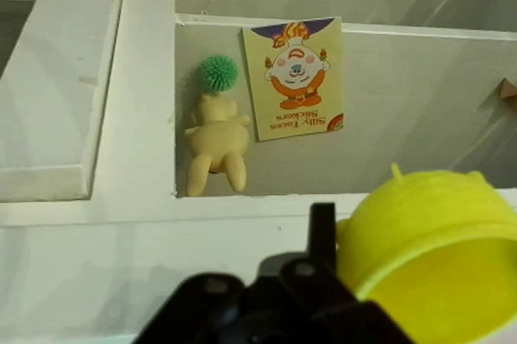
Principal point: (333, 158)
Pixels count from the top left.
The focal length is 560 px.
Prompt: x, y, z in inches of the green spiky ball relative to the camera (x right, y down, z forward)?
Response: (-4.6, -3.6, 22.1)

